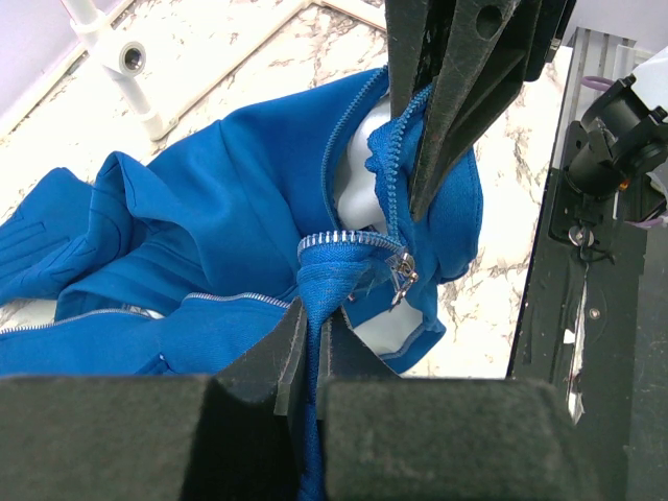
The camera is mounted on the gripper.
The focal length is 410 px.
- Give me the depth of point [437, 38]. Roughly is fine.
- 15 centimeters
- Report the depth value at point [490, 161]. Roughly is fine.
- 55 centimeters
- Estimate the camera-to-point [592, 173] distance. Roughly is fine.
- 49 centimeters
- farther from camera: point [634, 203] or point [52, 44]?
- Point [52, 44]
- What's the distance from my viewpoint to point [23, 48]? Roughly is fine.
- 58 centimeters
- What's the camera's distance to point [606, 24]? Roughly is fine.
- 65 centimeters
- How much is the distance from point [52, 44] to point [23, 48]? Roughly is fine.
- 5 centimeters
